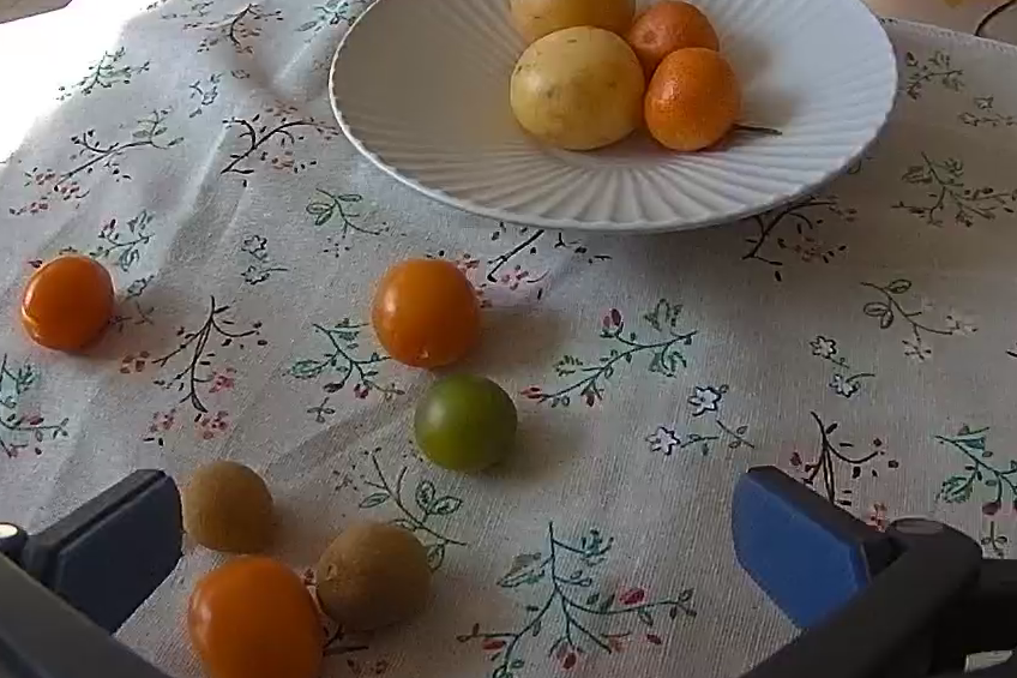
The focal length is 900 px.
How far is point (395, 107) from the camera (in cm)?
32.4
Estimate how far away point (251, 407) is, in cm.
26.4
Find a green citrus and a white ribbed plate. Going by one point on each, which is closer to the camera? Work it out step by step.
Green citrus: pixel (464, 423), depth ≈ 23.4 cm
White ribbed plate: pixel (783, 55), depth ≈ 32.9 cm
Depths: 23.4 < 32.9
Answer: green citrus
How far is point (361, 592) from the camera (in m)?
0.204
